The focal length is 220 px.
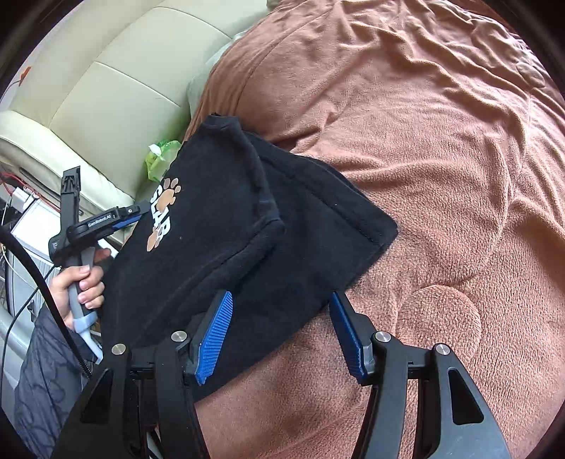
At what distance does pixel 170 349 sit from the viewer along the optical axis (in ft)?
0.225

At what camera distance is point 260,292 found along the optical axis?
0.510 feet

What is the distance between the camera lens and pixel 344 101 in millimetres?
220

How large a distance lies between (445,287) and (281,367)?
12.1 cm

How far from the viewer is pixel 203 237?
18.7 cm

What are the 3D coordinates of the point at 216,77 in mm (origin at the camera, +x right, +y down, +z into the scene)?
(-98, -258, 280)

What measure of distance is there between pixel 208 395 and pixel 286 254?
0.429 ft

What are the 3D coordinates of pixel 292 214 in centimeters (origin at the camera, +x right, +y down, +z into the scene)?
(1.0, -1.9, 16.3)

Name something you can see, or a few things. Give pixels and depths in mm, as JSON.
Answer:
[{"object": "small T-shirt", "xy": [226, 247], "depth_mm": 170}, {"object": "rust-brown fleece blanket", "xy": [441, 176], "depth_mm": 143}]

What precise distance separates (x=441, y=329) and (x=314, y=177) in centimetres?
13.5

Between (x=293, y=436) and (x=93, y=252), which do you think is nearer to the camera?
(x=293, y=436)

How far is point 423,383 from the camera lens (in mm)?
61

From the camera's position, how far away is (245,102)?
25.3 cm

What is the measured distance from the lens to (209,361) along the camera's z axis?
75 mm

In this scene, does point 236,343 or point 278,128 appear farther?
point 278,128

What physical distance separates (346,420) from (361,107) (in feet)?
0.937

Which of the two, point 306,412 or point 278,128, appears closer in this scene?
point 306,412

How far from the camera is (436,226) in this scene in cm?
13.5
